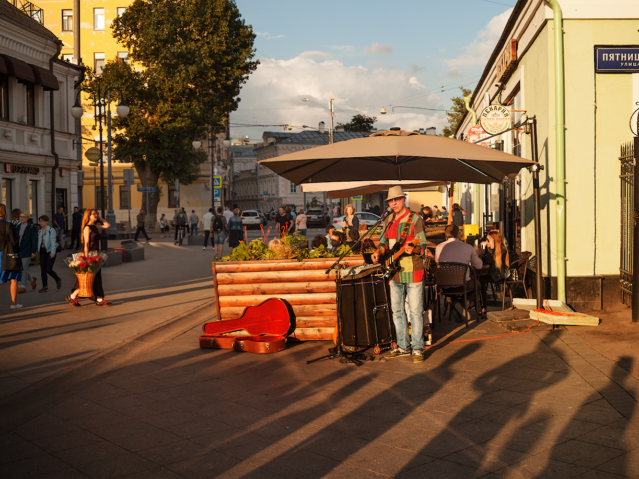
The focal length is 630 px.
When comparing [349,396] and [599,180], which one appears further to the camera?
[599,180]

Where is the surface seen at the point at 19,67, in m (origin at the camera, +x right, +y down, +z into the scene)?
(-9.76, -5.59, 20.58)

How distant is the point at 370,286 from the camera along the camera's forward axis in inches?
275

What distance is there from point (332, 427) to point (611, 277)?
21.1ft

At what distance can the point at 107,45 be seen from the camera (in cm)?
5141

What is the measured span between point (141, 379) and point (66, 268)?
1260 centimetres

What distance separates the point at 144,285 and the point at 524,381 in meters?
9.85

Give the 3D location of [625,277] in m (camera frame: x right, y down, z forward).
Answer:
(4.48, 0.55, 9.22)

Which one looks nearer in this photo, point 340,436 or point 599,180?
point 340,436

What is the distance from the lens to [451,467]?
399 centimetres

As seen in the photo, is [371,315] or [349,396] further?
[371,315]

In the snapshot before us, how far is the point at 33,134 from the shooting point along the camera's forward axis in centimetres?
2215

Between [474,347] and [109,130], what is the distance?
2161 cm

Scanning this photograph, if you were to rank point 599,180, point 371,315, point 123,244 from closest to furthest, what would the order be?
1. point 371,315
2. point 599,180
3. point 123,244

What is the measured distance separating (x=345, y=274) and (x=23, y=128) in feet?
60.6

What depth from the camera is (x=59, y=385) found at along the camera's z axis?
20.5ft

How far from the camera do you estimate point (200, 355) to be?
292 inches

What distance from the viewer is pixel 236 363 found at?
697 cm

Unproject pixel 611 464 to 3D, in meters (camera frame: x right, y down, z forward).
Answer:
(1.84, 1.42, 3.97)

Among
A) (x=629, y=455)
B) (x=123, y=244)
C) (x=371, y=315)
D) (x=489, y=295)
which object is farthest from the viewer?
(x=123, y=244)

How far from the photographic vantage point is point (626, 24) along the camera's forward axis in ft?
31.3

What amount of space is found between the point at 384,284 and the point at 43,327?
5.11 metres

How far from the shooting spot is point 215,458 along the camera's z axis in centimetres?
423
